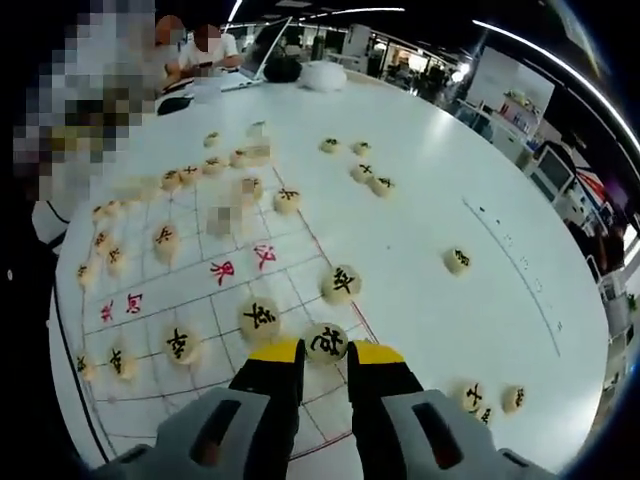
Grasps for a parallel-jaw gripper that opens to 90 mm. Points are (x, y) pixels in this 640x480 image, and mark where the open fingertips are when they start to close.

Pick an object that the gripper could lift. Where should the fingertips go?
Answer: [[228, 196], [273, 188]]

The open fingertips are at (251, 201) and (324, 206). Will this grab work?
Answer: No

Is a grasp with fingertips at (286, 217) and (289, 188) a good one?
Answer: Yes

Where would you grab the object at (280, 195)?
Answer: [[272, 192], [306, 211]]

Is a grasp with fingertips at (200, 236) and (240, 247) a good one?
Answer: No

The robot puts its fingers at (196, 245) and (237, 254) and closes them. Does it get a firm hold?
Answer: No

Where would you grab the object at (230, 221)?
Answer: [[204, 230], [254, 213]]

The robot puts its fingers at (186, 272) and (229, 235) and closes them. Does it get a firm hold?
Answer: No

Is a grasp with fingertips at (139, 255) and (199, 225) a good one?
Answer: Yes

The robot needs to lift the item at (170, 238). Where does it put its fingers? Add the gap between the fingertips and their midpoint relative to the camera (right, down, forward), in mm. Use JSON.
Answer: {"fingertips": [[148, 258], [187, 225]], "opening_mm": 47, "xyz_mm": [-135, 0, 145]}

